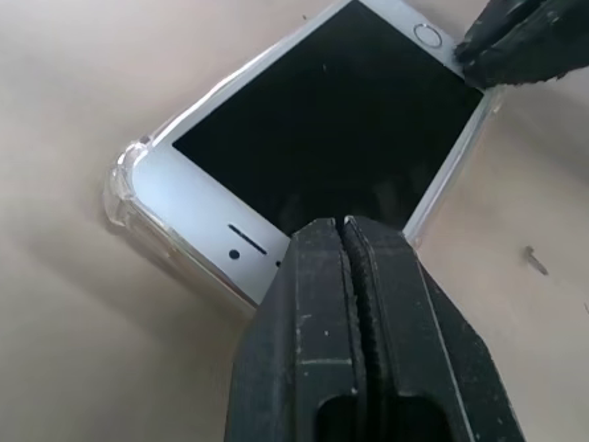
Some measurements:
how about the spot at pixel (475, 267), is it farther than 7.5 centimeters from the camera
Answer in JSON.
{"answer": true}
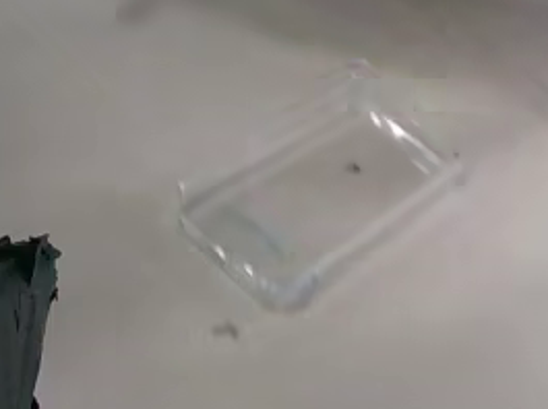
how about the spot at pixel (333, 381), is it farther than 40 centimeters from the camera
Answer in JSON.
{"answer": false}
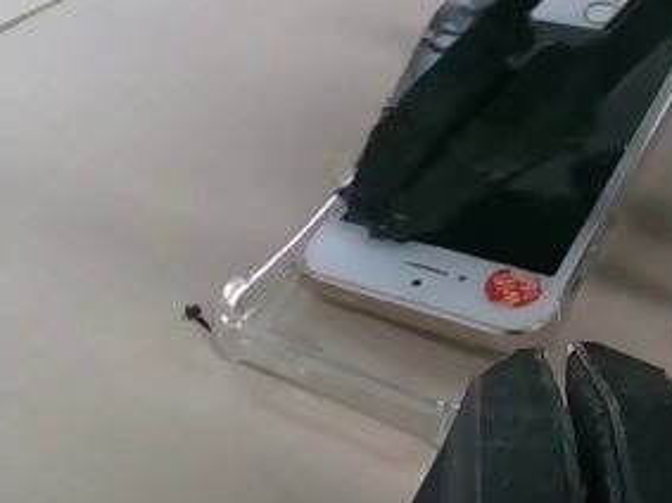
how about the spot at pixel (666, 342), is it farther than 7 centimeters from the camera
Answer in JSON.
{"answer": true}
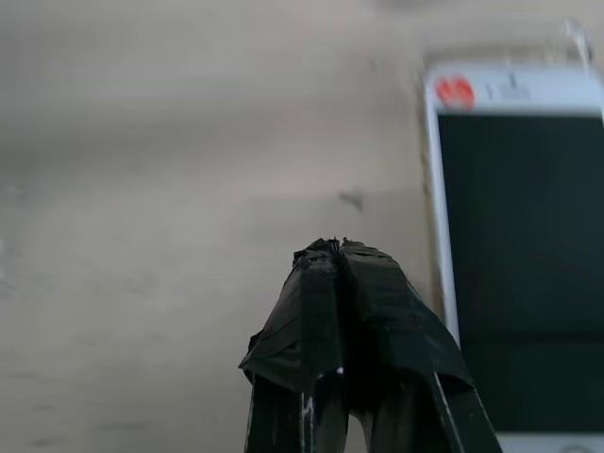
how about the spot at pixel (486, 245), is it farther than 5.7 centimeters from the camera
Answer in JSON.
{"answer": true}
